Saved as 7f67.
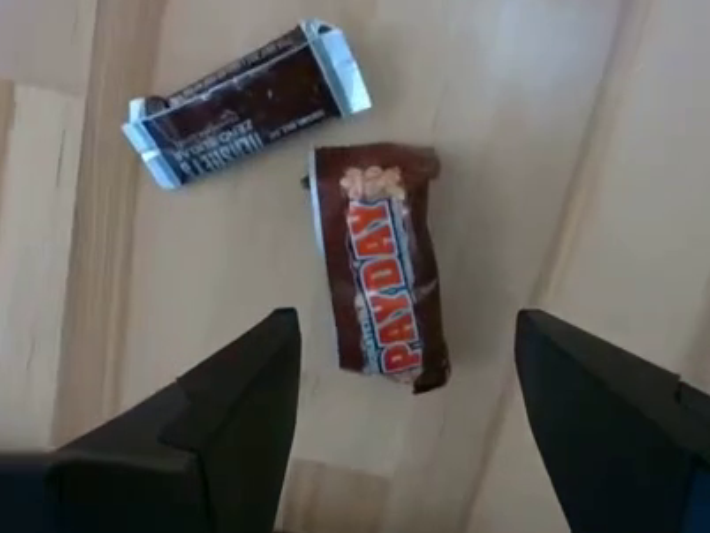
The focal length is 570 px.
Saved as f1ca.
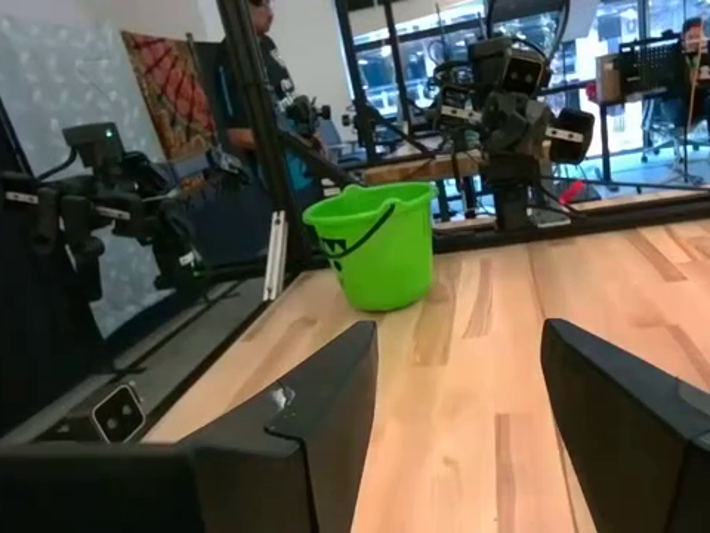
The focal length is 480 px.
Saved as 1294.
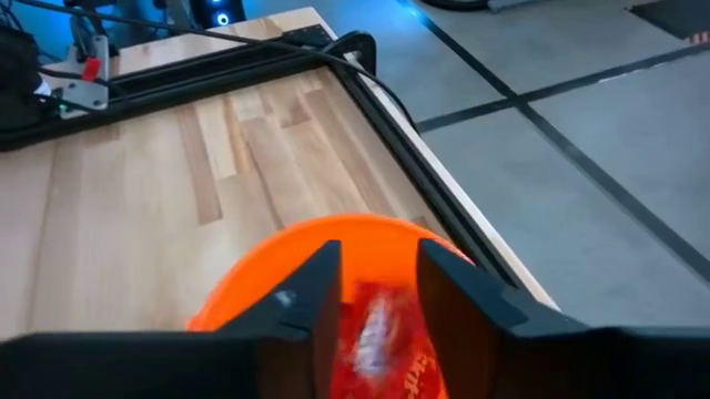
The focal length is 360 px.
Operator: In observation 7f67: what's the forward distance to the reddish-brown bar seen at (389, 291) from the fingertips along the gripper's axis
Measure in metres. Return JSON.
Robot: {"result_m": 0.061}
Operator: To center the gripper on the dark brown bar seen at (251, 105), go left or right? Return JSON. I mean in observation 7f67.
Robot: {"result": "left"}
